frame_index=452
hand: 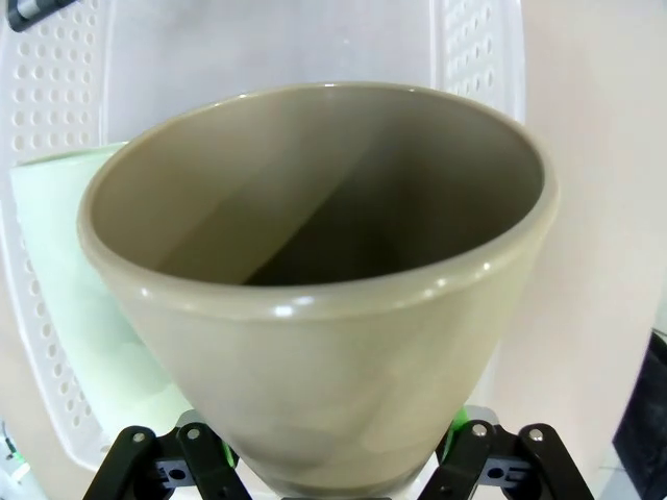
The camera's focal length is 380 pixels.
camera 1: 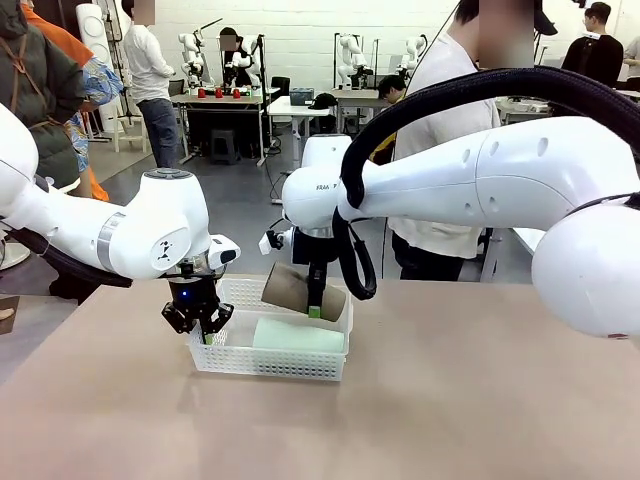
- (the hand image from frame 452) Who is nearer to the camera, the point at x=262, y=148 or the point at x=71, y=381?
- The point at x=262, y=148
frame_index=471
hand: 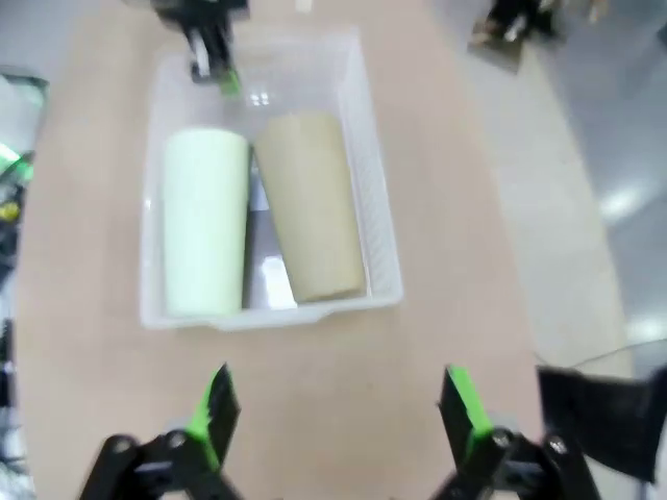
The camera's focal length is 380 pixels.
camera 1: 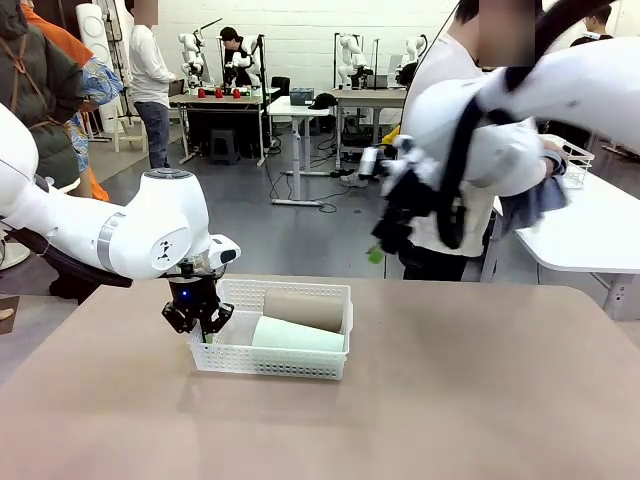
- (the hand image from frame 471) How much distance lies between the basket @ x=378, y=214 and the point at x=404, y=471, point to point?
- 24.7 cm
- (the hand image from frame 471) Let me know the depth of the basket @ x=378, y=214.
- 32.8 cm
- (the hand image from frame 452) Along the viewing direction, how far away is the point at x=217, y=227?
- 10.7 cm
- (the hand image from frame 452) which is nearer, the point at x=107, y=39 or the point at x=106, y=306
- The point at x=106, y=306
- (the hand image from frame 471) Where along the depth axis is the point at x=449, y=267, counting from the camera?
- 37.7 cm
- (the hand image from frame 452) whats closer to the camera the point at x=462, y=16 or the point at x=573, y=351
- The point at x=462, y=16
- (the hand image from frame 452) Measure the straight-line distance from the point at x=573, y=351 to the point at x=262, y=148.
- 20.8 cm
